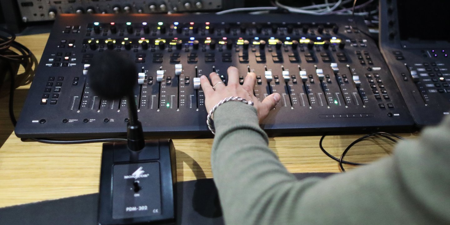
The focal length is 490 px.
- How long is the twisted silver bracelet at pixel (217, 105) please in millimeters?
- 80 millimeters.
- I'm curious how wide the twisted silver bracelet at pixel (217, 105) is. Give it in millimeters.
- 56 millimeters.
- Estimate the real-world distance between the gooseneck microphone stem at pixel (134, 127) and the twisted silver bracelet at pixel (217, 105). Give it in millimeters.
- 153 millimeters.
